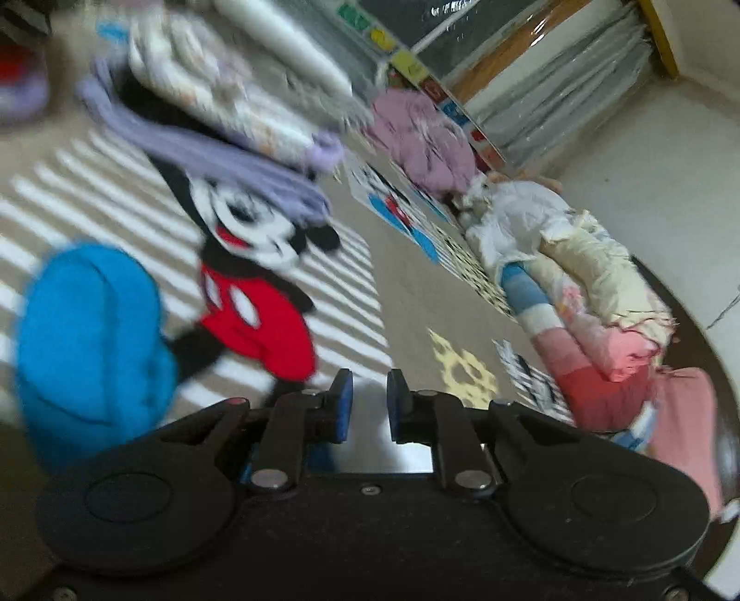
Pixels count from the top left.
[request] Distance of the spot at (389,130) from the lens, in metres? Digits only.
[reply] 1.21
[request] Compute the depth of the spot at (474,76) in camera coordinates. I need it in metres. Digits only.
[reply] 1.42
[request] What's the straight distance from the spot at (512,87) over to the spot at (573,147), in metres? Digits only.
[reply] 0.58
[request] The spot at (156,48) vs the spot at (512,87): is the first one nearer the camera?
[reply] yes
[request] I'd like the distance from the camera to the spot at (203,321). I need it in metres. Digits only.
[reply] 0.17
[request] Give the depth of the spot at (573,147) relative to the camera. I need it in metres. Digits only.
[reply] 1.67
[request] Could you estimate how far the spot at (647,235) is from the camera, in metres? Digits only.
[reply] 1.21
